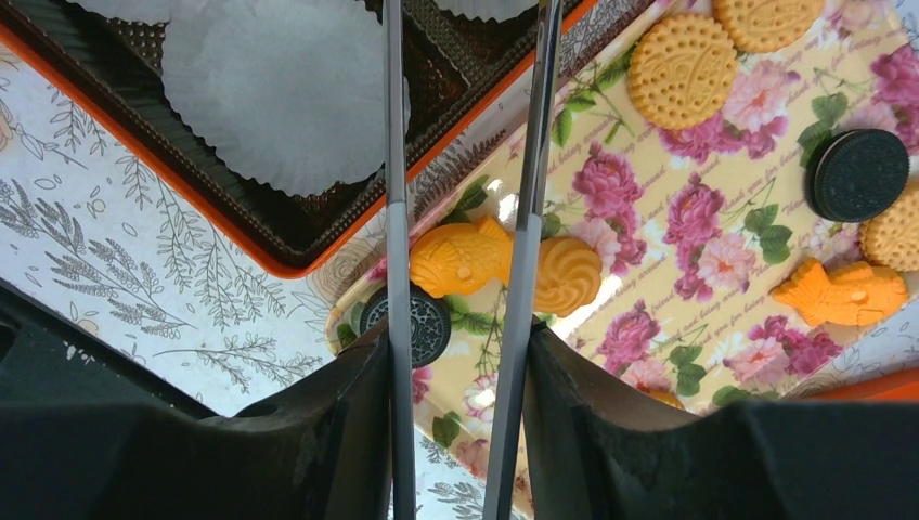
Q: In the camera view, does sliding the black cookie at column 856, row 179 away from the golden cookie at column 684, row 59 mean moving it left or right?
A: right
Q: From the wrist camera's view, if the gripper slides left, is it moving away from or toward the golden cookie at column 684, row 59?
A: away from
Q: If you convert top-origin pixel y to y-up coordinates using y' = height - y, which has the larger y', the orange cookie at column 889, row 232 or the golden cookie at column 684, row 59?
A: the golden cookie
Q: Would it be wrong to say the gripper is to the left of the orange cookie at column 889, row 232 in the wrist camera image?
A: no
